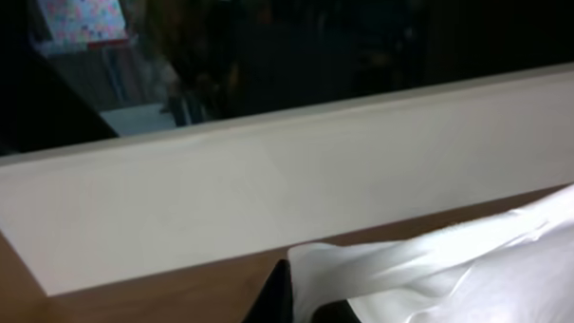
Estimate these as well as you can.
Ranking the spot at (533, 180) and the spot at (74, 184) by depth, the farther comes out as the spot at (533, 180).
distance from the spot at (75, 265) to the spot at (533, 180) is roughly 133 cm
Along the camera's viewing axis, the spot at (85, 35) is 61 cm out.
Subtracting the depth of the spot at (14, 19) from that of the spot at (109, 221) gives 16 cm.
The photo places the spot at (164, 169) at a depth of 71 cm.
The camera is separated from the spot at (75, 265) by 78 cm.
